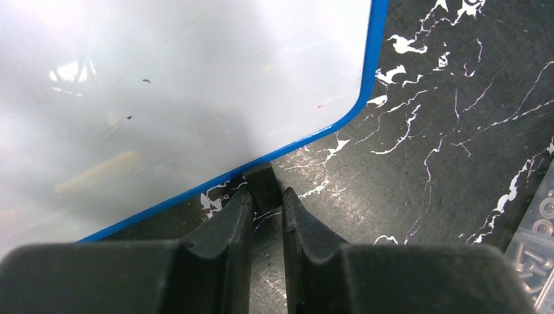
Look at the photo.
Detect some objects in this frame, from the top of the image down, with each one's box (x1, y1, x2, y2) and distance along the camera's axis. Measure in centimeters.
clear plastic organizer box: [506, 162, 554, 314], 16.6 cm
metal nut: [539, 197, 554, 219], 16.6 cm

